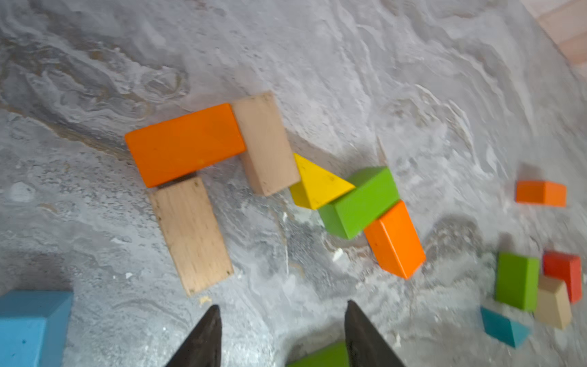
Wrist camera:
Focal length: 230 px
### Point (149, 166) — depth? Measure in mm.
It's about 118 millimeters away.

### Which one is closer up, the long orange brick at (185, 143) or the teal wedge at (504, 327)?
The long orange brick is nearer the lens.

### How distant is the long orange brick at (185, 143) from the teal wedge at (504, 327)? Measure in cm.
About 38.2 centimeters, straight-line.

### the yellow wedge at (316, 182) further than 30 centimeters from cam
no

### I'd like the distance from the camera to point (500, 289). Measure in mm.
It's 302 millimeters away.

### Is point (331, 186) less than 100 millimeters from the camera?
no

